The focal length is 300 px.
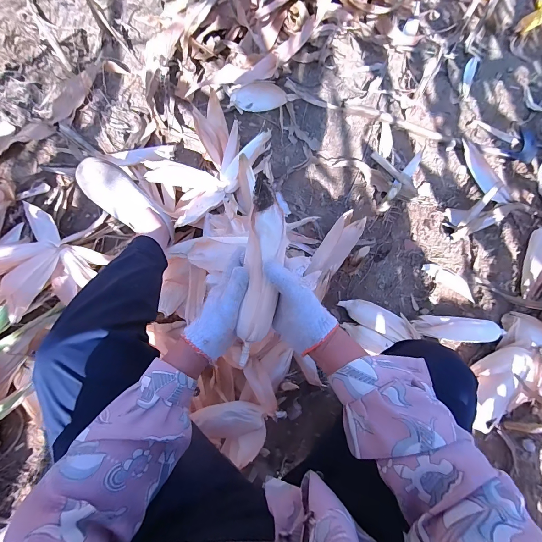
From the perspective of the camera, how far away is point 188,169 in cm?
78.0

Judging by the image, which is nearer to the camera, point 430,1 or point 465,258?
point 465,258

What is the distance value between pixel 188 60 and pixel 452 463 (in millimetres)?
1061

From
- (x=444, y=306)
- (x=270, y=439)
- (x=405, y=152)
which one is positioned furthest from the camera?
(x=405, y=152)

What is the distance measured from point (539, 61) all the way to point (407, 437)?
1.478m

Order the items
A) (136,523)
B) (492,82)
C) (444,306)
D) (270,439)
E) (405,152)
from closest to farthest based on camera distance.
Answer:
(136,523), (270,439), (444,306), (405,152), (492,82)

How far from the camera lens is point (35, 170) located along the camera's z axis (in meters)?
0.833

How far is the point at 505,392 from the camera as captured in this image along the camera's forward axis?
705 millimetres

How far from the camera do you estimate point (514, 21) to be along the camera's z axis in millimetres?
1141

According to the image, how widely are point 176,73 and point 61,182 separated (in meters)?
0.475

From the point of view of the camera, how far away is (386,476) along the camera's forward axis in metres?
0.314

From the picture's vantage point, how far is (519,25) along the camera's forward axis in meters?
1.121

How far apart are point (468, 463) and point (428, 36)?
1300 mm

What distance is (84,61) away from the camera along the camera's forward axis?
967 millimetres

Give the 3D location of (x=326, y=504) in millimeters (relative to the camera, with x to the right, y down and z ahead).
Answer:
(54, 229, 295)

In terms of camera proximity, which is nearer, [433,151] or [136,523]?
[136,523]

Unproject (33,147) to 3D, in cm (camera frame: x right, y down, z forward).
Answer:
(-66.4, -34.5, 84.5)

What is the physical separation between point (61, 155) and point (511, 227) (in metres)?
1.293

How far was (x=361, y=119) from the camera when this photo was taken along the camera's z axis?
951 mm

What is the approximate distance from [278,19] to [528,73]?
0.905 metres

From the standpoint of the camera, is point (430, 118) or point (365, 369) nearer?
point (365, 369)

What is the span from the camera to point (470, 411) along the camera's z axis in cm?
36.4

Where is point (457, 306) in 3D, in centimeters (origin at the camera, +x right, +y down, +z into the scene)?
(50.3, 9.5, 81.3)
